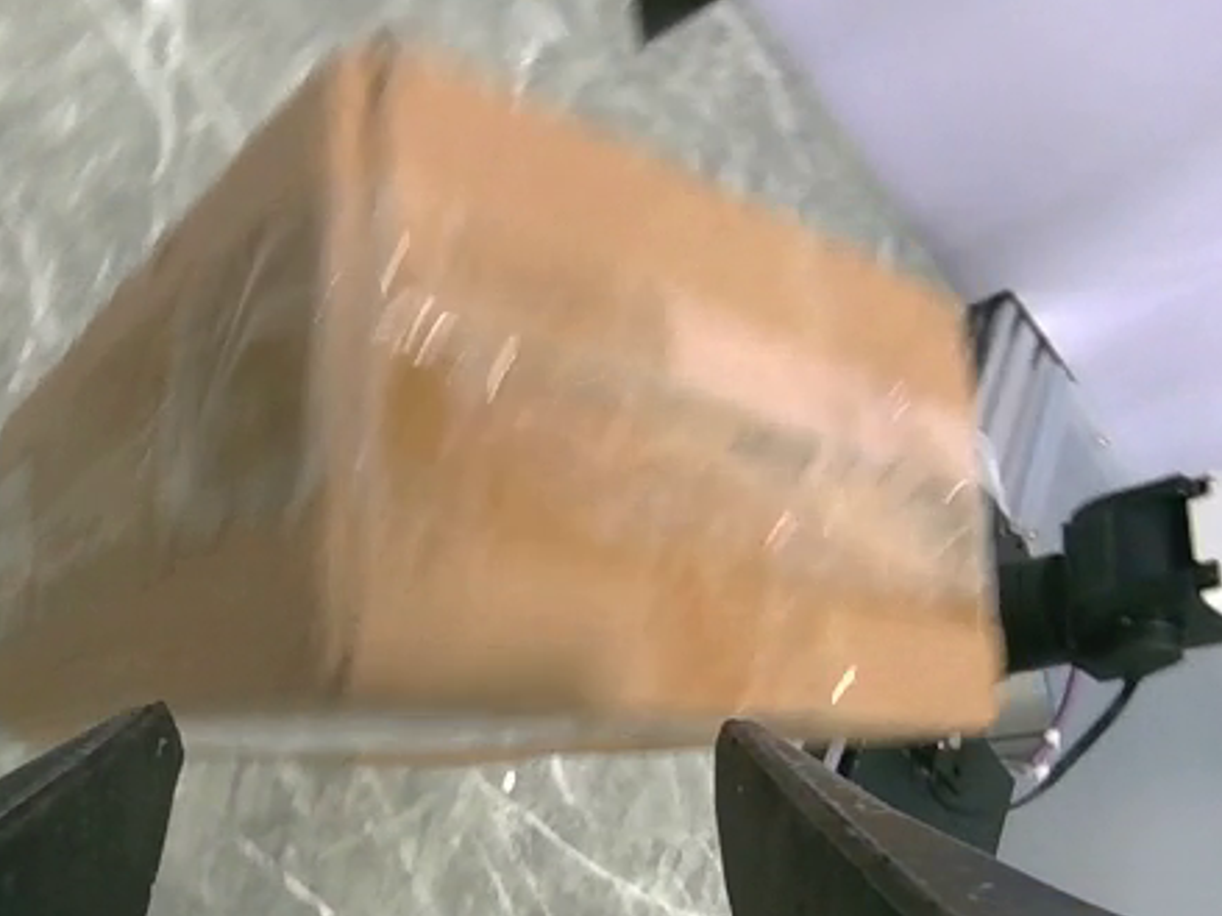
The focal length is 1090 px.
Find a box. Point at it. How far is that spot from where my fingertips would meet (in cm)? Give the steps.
Where the fingertips would meet: at (440, 741), depth: about 14.9 cm
Box: at (491, 438), depth: about 15.9 cm
Ahead = object depth - fingertip depth = 15.9 - 14.9 = 1.0 cm
Right of the fingertips: about 0.7 cm
Down from the fingertips: about -4.3 cm
Distance = sqrt(ahead^2 + right^2 + down^2) = sqrt(1.0^2 + 0.7^2 + (-4.3)^2) = 4.5 cm
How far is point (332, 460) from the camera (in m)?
0.146
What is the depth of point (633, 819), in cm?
46.2
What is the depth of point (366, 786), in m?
0.390
